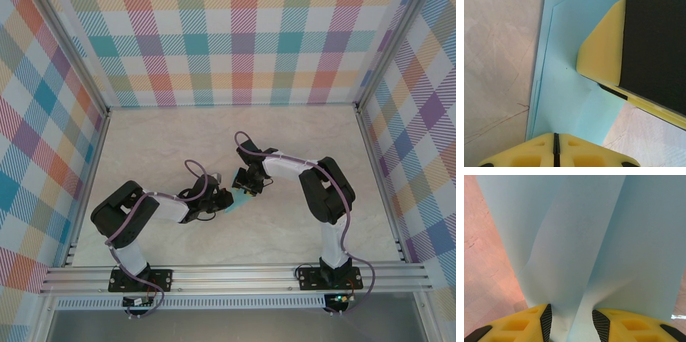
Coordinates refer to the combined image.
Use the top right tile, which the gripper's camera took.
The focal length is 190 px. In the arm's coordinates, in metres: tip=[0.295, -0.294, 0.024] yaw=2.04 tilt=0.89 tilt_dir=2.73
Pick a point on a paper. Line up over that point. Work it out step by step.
Paper: pixel (567, 86)
Going straight down, the gripper lands at: (548, 140)
Error right in the picture ≈ 0.014 m
Error up in the picture ≈ 0.028 m
Picture right, in the arm's axes = (cos(yaw), sin(yaw)) = (cos(2.04), sin(2.04)) = (-0.452, 0.892)
Picture up, in the arm's axes = (-sin(yaw), cos(yaw)) = (-0.892, -0.452)
Move = error right × picture right + error up × picture up = 0.014 × (-0.452, 0.892) + 0.028 × (-0.892, -0.452) = (-0.031, 0.000) m
Goal = tip + move = (0.295, -0.294) + (-0.031, 0.000) = (0.264, -0.294) m
Length of the move = √((-0.031)² + 0.000²) = 0.031 m
Lined up before the move (within 0.02 m)? 0.031 ≥ 0.02, so no
